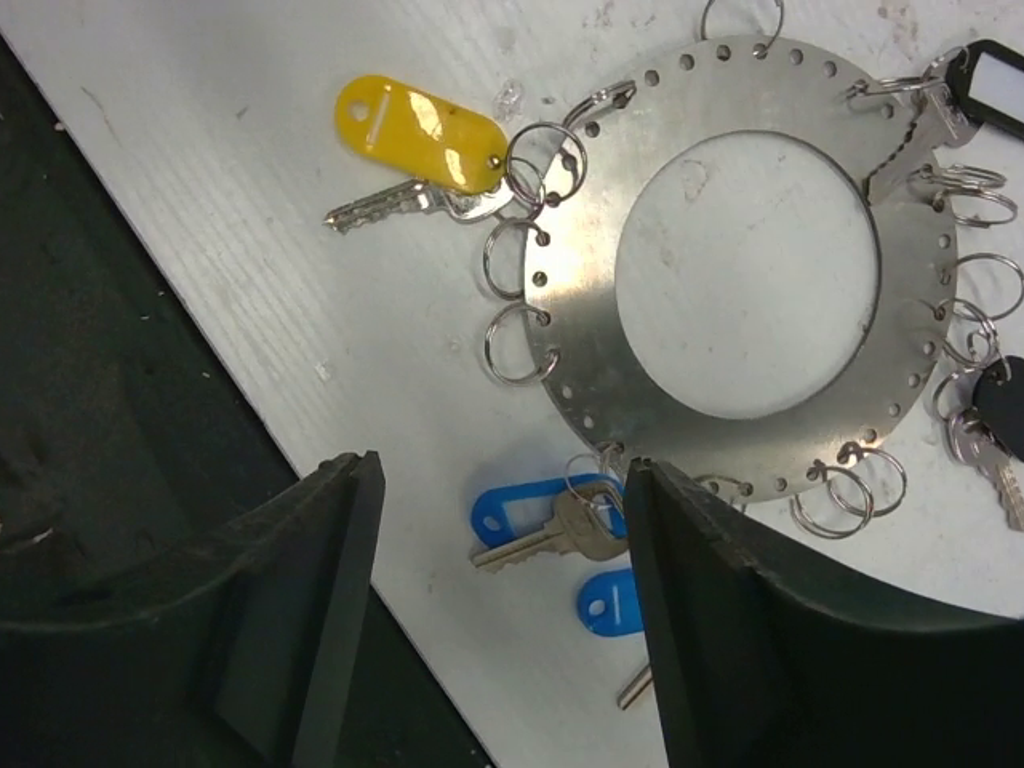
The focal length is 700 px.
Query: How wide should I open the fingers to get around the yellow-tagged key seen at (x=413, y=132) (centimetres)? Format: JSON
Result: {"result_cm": 2.2}
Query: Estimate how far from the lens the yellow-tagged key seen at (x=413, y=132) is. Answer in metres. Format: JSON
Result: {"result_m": 0.191}
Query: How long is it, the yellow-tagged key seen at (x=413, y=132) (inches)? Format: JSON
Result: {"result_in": 1.9}
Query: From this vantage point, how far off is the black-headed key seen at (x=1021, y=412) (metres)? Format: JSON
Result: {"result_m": 0.225}
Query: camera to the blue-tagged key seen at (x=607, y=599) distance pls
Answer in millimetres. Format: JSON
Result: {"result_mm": 219}
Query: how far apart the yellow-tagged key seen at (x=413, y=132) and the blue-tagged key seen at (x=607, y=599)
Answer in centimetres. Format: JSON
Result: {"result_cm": 15.1}
